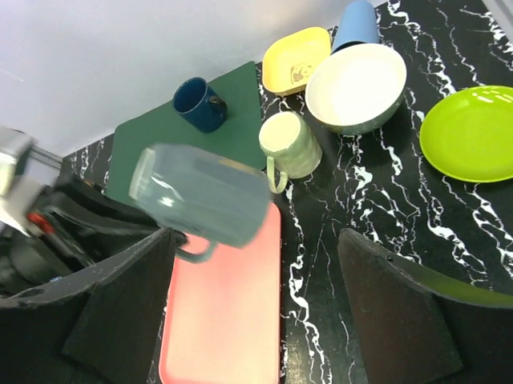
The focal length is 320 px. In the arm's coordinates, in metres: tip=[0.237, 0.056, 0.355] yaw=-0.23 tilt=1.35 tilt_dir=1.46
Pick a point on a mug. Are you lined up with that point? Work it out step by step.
Mug: at (291, 147)
Spot straight below the gripper: (377, 306)
Offset right in the picture ~ -0.076 m
Offset up in the picture ~ 0.227 m
Picture right, in the arm's axes = (cos(yaw), sin(yaw)) = (cos(-0.23), sin(-0.23)) = (0.974, -0.228)
Picture up, in the arm's axes = (-sin(yaw), cos(yaw)) = (0.228, 0.974)
Move = offset right * picture right + offset up * picture up = -0.076 * (0.974, -0.228) + 0.227 * (0.228, 0.974) = (-0.022, 0.238) m
New position = tip + move = (0.237, 0.056) + (-0.022, 0.238) = (0.215, 0.294) m
Length of the move = sqrt((-0.022)**2 + 0.238**2) = 0.239 m
Lined up (within 0.02 m)? 0.239 >= 0.02, so no
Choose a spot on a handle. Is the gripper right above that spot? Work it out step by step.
Handle: at (276, 190)
Spot straight below the gripper: (377, 306)
Offset right in the picture ~ -0.131 m
Offset up in the picture ~ 0.195 m
Picture right, in the arm's axes = (cos(yaw), sin(yaw)) = (cos(-0.23), sin(-0.23)) = (0.974, -0.228)
Picture up, in the arm's axes = (-sin(yaw), cos(yaw)) = (0.228, 0.974)
Move = offset right * picture right + offset up * picture up = -0.131 * (0.974, -0.228) + 0.195 * (0.228, 0.974) = (-0.083, 0.220) m
New position = tip + move = (0.237, 0.056) + (-0.083, 0.220) = (0.154, 0.276) m
Length of the move = sqrt((-0.083)**2 + 0.220**2) = 0.235 m
Lined up (within 0.02 m)? 0.235 >= 0.02, so no
